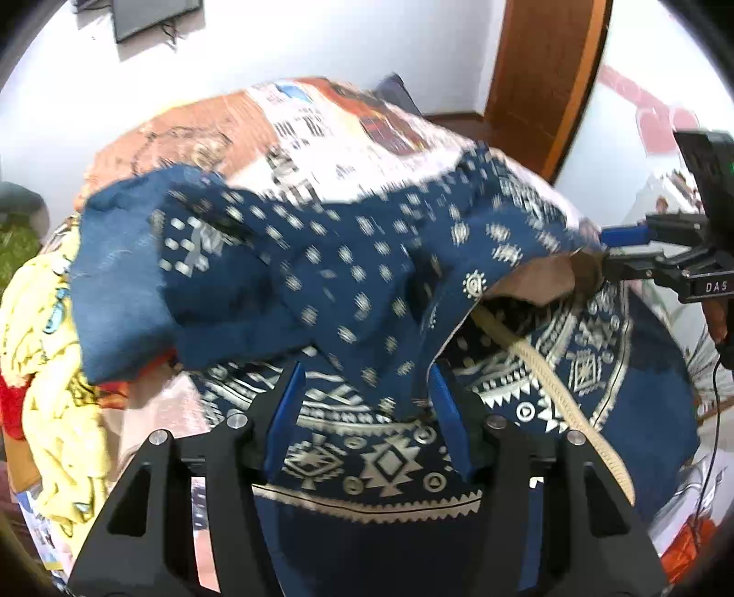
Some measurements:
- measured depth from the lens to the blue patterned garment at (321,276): 22 centimetres.
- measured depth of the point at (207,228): 21 centimetres.
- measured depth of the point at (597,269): 17 centimetres.
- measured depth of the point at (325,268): 22 centimetres.
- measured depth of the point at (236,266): 22 centimetres.
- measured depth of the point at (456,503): 12 centimetres.
